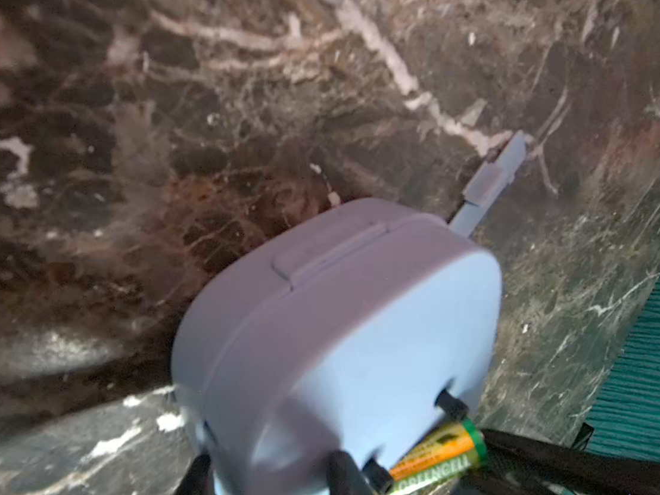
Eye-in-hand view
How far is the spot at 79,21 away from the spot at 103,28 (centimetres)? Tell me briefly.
They're about 0.4 cm apart.
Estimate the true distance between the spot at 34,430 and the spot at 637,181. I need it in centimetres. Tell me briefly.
Around 37.1 cm, point to point.
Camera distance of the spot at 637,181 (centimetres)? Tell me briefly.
About 31.5 cm.
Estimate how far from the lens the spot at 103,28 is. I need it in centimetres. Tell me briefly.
6.6 cm from the camera.
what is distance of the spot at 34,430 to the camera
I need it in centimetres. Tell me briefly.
Around 8.3 cm.
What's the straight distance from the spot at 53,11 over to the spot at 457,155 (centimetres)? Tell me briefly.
Approximately 13.2 cm.
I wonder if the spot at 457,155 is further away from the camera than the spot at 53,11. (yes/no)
Yes
